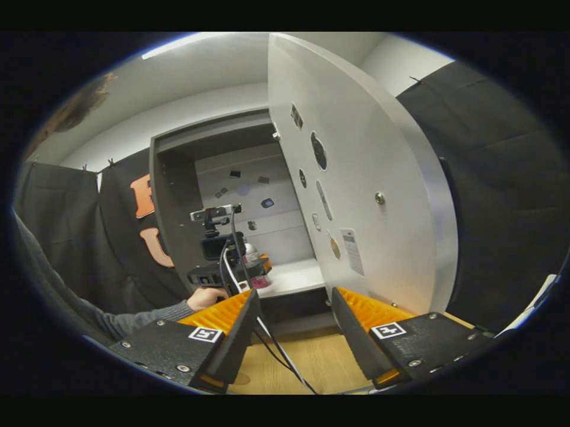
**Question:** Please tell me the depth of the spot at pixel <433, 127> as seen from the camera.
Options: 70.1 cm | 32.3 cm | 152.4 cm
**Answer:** 70.1 cm

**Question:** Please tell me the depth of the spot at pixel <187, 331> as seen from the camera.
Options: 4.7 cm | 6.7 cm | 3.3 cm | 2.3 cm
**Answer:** 6.7 cm

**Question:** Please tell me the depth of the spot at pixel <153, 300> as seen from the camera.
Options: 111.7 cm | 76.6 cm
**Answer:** 76.6 cm

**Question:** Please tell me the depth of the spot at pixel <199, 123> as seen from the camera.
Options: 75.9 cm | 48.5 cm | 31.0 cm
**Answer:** 48.5 cm

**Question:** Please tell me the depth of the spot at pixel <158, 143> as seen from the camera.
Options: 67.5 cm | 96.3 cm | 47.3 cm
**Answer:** 47.3 cm

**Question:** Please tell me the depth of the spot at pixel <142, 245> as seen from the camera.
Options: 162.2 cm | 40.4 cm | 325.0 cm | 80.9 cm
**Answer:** 80.9 cm

